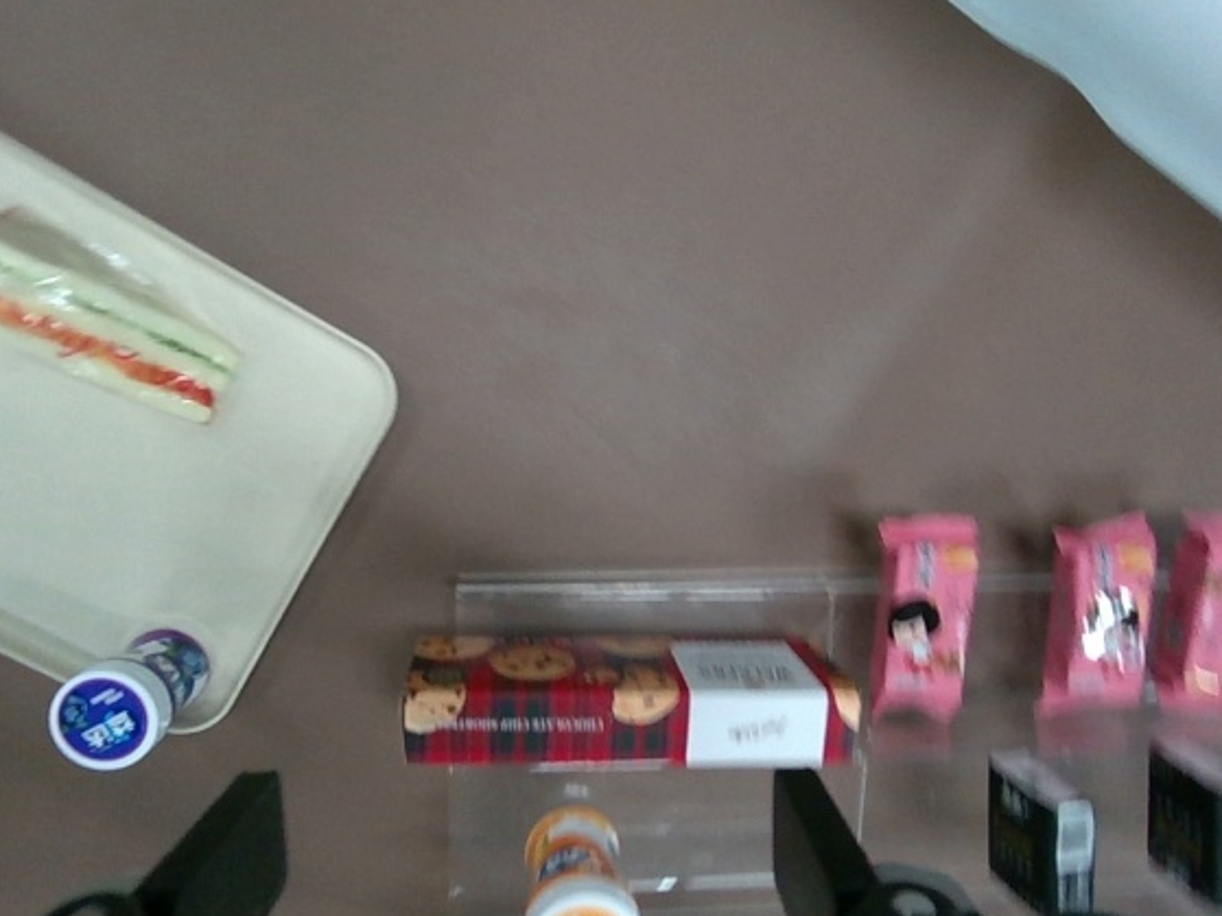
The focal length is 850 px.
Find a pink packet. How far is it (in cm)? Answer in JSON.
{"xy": [932, 552], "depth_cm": 48.3}
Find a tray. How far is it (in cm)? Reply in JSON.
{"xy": [62, 519], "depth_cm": 49.6}
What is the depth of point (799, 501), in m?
0.539
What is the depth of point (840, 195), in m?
0.517
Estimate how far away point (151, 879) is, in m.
0.107
